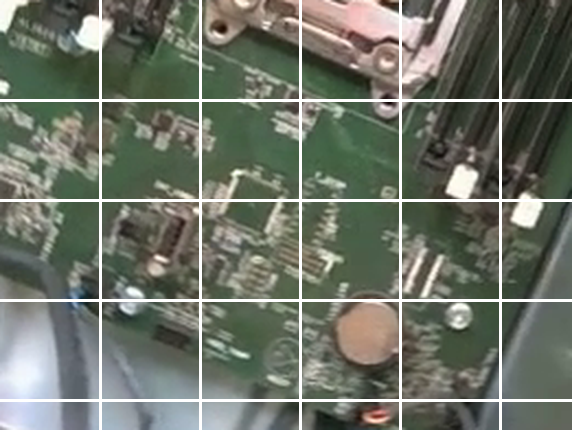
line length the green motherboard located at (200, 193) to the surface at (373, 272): 6 centimetres
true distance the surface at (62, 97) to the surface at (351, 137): 9 centimetres
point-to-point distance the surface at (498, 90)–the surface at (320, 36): 6 centimetres
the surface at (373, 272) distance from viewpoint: 27 centimetres
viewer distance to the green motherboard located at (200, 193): 28 centimetres
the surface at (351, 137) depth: 27 centimetres
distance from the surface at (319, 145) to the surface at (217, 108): 3 centimetres
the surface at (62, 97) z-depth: 28 centimetres
